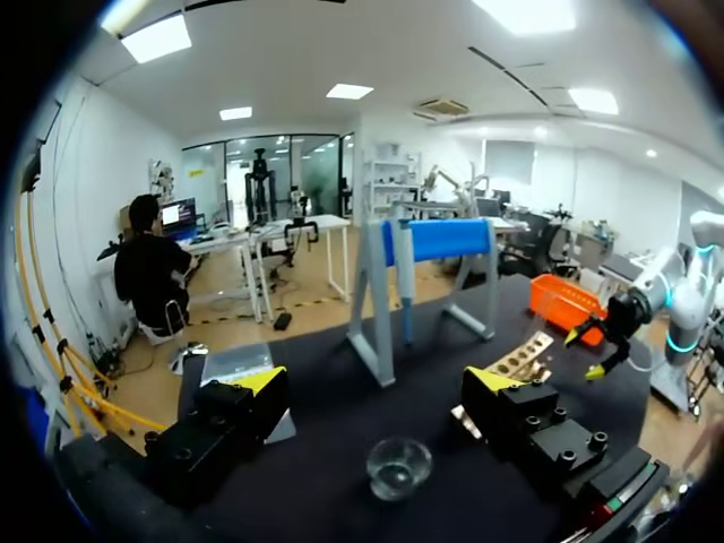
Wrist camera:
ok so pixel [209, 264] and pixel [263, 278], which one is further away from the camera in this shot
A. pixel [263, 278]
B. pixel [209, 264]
B
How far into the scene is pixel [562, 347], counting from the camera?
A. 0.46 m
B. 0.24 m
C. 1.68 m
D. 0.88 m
A
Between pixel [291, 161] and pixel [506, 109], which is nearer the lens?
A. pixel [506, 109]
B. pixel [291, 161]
A
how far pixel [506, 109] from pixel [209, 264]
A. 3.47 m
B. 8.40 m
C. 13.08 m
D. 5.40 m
D
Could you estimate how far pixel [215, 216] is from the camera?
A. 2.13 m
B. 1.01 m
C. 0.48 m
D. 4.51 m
D
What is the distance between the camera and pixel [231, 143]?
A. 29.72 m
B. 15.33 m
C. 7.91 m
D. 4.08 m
D
